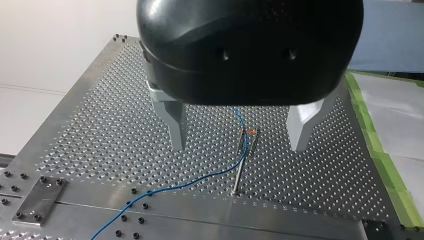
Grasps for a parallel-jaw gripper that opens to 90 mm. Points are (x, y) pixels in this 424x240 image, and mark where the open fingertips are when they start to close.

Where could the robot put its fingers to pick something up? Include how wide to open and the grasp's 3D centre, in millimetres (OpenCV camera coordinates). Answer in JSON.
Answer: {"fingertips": [[231, 172], [246, 176]], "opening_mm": 29, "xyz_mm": [47, 90, 605]}

